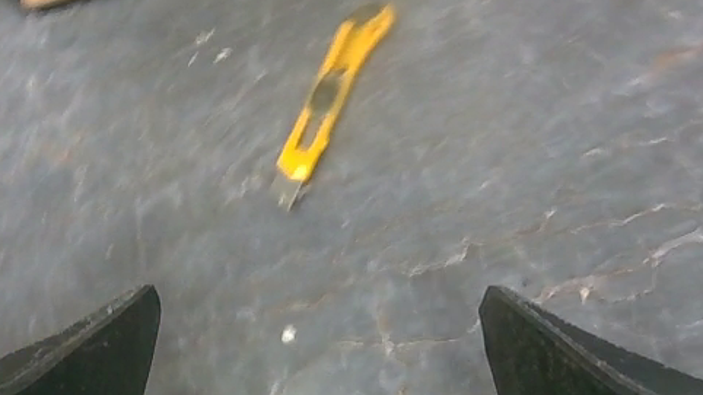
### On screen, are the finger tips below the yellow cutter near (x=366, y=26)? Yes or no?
yes

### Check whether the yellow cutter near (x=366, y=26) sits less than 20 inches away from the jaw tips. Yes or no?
yes

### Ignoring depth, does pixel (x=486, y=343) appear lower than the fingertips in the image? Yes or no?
yes

